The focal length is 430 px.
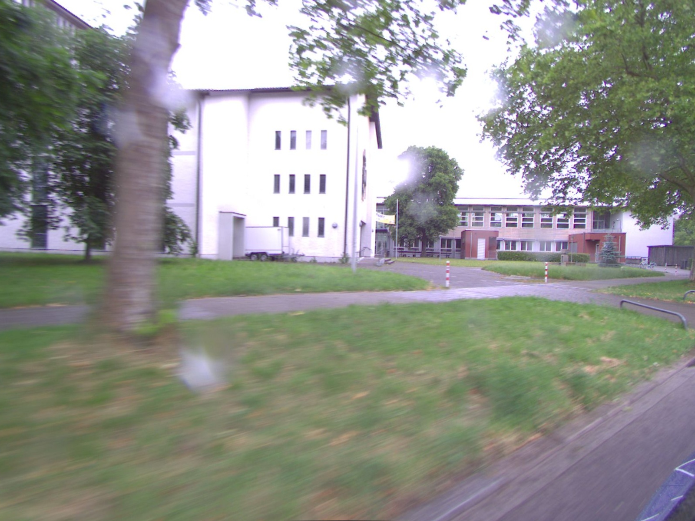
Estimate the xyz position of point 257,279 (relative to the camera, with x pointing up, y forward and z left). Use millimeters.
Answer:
(-504, 11989, 2505)

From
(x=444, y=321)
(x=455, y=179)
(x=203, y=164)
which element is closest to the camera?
(x=444, y=321)

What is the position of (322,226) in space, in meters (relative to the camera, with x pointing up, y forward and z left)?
(2.29, 30.55, 1.81)

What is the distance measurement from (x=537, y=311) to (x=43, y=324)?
28.2 ft

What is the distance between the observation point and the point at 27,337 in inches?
180

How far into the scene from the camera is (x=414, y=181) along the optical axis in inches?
2198

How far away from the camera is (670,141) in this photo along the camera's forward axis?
52.5 feet

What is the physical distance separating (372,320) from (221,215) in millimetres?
22140

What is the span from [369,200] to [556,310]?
108 feet

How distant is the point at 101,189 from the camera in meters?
17.9

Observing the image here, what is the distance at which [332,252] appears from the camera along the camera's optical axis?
3027 cm

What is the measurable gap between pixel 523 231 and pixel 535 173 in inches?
1618

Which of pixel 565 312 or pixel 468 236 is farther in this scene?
pixel 468 236

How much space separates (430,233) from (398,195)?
641 centimetres

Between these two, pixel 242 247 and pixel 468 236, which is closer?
pixel 242 247

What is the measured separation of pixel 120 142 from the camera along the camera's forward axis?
437 cm

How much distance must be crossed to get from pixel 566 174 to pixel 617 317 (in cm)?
1683

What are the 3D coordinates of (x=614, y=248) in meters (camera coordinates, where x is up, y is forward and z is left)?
(1.23, 47.50, -29.20)

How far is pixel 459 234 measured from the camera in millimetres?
65844

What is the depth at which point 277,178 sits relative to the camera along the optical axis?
31.0m

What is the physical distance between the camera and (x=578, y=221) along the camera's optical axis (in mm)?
63185

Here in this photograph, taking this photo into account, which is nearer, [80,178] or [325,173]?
[80,178]

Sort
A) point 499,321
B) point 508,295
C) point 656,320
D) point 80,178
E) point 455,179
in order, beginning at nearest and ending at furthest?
1. point 499,321
2. point 656,320
3. point 508,295
4. point 80,178
5. point 455,179
